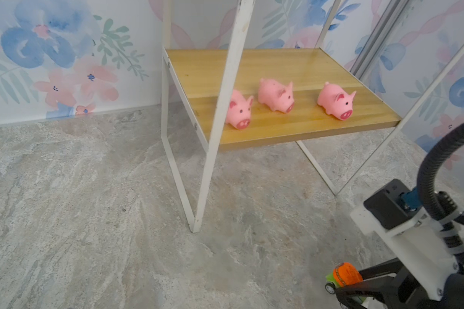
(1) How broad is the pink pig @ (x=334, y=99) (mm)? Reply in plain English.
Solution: roughly 42 mm
